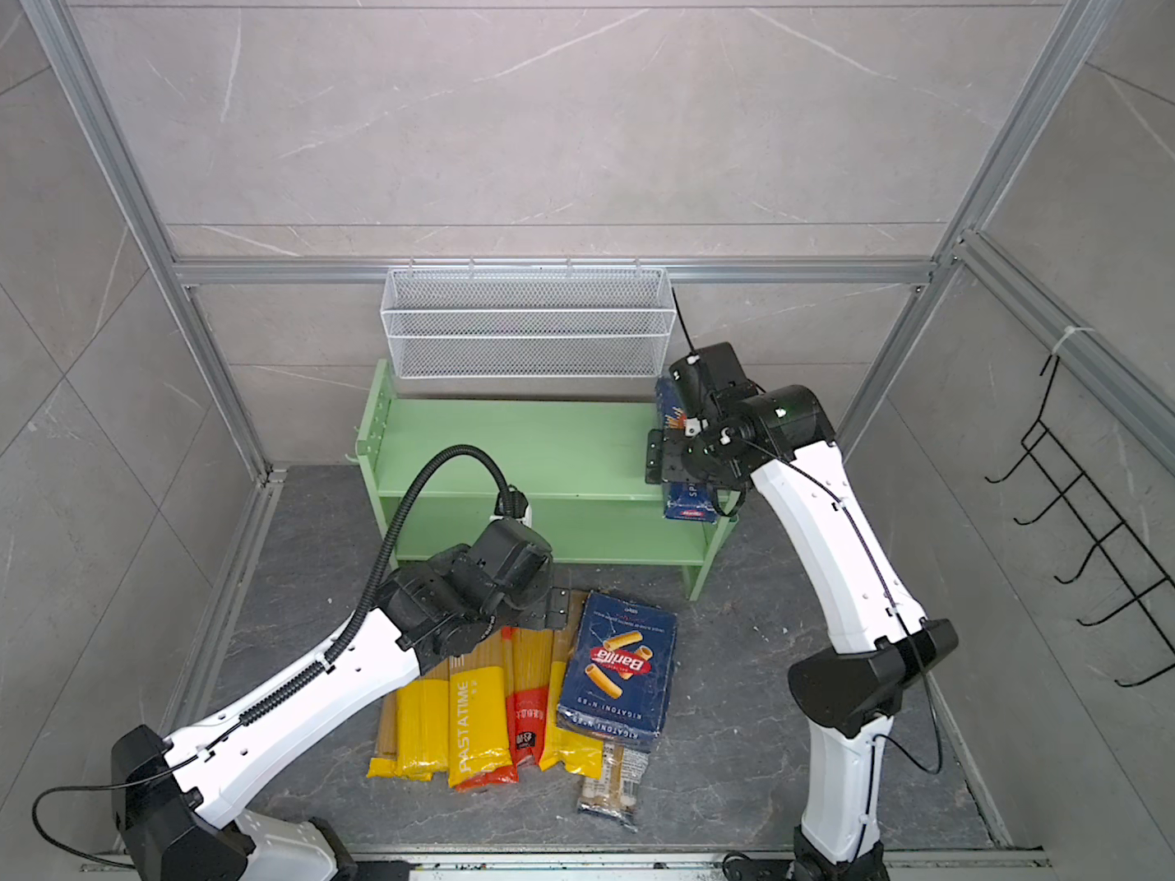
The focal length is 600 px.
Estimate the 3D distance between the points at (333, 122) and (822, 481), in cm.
75.1
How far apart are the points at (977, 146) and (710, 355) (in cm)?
59.4
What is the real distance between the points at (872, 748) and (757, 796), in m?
0.308
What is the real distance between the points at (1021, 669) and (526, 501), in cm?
67.4
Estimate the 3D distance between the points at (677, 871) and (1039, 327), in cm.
82.7
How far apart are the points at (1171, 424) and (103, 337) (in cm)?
123.5
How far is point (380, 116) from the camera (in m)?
0.779
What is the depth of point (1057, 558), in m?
0.763
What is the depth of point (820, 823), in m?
0.641
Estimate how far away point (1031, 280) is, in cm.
78.7
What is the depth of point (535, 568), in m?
0.555
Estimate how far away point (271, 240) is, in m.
0.912
